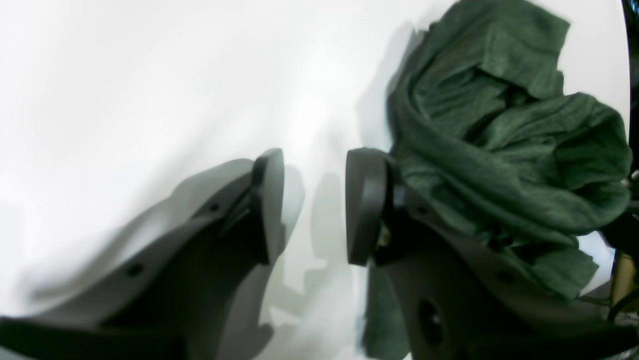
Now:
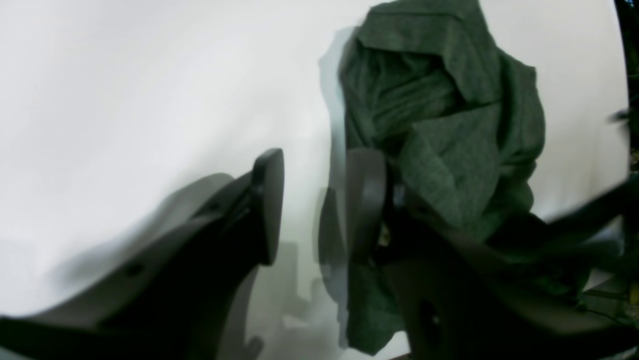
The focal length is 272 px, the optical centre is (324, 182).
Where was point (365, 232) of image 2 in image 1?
on the gripper
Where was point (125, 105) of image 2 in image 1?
[124, 85]
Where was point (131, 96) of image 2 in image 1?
[132, 74]
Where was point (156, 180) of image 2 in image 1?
[160, 179]
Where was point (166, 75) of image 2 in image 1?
[176, 52]
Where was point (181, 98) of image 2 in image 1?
[193, 80]
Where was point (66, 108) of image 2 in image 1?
[50, 85]
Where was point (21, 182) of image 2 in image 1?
out of view
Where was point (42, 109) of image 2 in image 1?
[19, 84]
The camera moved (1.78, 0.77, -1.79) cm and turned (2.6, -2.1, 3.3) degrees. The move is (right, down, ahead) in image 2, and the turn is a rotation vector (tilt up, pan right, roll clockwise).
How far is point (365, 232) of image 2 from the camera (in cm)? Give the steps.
Match in image 1: it moves with the camera, so can't triangulate
Depth by eye ≈ 9.1 cm
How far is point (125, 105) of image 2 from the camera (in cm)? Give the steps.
Match in image 1: (124, 85)
Lens distortion: small
Without the rotation = (124, 85) rotated by (-2.6, 2.1, -3.3) degrees = (137, 112)
Shift in x = 137 − 125 = 12 px
Pixels from centre = 137 − 324 = -187 px
Depth = (focal length × move right − pixels from centre × move ahead) / shift = (272 × 1.78 − (-187) × (-1.79)) / 12 = (484.16 − 334.73) / 12 = 149.43 / 12 = 12.5 cm
